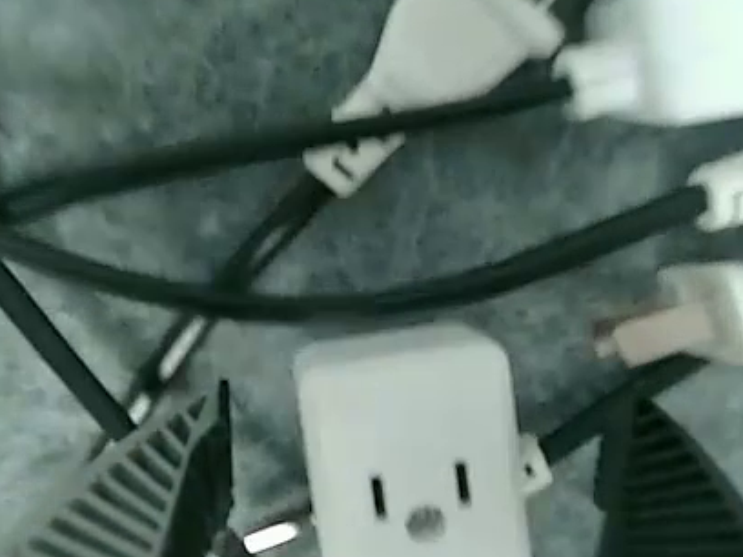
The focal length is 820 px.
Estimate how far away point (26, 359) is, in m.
0.15
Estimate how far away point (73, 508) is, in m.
0.10
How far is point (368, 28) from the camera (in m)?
0.13
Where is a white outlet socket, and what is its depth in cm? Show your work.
Pixel: (412, 490)
Edge pixels: (318, 528), (523, 502)
Apparent size = √((523 - 318)² + (528 - 502)²) = 207 px
Real size ≈ 2.9 cm
Distance from the camera = focal length · real size / apparent size = 820 · 2.9 / 207 = 11.5 cm
